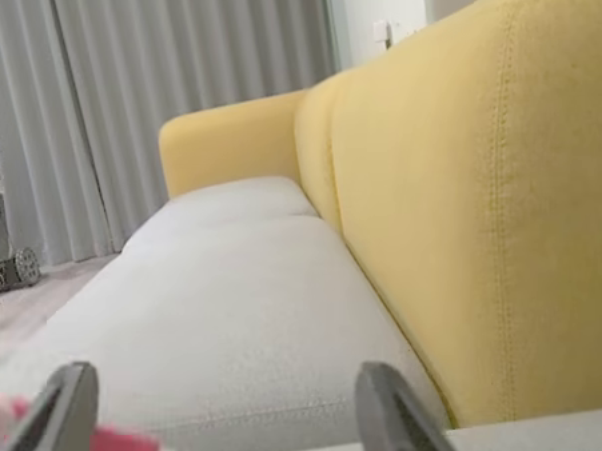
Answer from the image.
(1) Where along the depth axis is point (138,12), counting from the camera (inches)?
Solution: Maybe 145 in.
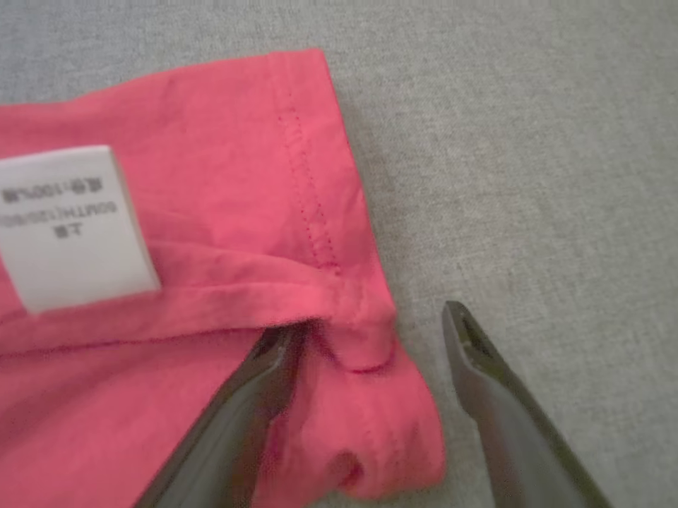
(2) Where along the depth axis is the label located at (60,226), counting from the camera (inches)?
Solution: Maybe 3 in.
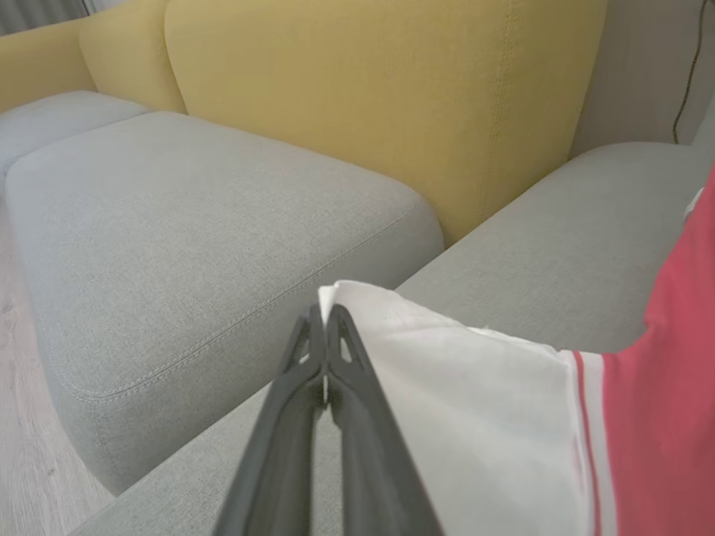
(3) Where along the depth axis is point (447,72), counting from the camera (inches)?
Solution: Maybe 20 in.
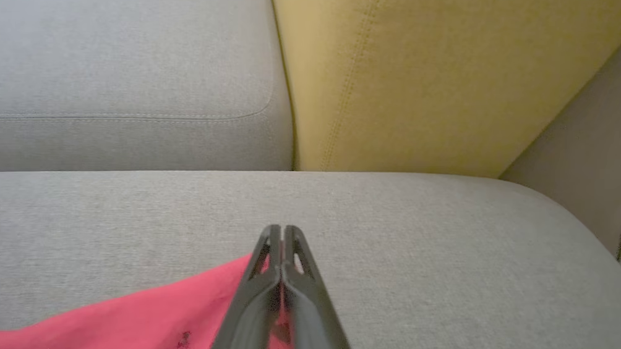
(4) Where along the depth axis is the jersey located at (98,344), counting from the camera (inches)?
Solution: Maybe 5 in.
